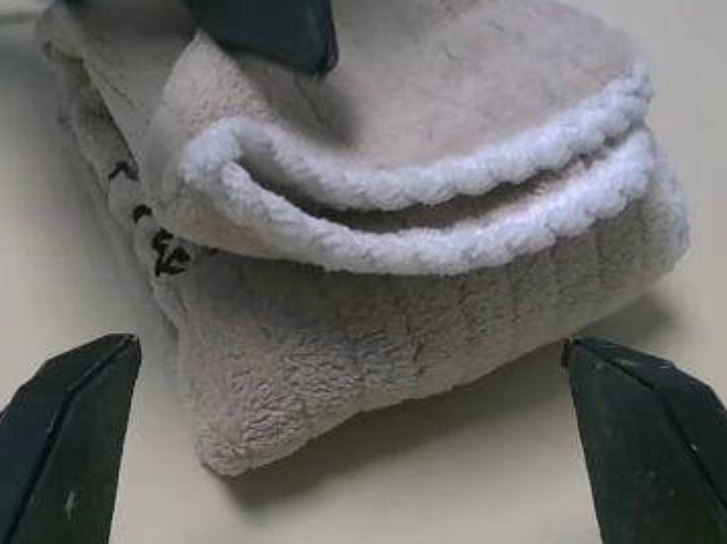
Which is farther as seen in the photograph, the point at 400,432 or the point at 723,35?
the point at 723,35

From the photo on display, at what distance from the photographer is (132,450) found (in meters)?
0.169

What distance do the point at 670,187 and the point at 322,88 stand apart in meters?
0.082

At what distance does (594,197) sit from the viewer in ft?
0.541

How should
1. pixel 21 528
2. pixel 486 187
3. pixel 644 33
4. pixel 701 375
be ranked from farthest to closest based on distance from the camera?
pixel 644 33 → pixel 701 375 → pixel 486 187 → pixel 21 528

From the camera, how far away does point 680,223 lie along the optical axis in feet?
0.635

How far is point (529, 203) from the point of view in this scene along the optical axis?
0.534ft

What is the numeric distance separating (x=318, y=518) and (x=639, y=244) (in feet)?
0.303

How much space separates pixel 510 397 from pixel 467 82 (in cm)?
7.4

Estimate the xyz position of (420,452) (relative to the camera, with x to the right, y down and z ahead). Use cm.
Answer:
(1.2, 4.1, 18.1)

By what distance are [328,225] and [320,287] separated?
2.3 centimetres

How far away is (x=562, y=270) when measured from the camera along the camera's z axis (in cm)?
17.8

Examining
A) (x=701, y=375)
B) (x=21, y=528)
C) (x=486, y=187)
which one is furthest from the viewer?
(x=701, y=375)

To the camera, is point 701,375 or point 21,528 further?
point 701,375

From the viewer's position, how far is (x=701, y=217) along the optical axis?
10.30 inches

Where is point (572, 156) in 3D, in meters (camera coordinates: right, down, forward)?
(0.041, -0.023, 0.168)

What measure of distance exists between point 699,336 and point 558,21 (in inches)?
3.56

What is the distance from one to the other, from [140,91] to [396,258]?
2.82 inches

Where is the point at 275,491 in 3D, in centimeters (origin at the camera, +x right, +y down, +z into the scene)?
(-1.9, 4.7, 16.8)

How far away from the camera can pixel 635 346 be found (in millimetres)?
214

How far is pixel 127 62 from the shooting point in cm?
18.1

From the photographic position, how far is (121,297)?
201 mm

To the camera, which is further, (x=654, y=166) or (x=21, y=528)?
(x=654, y=166)
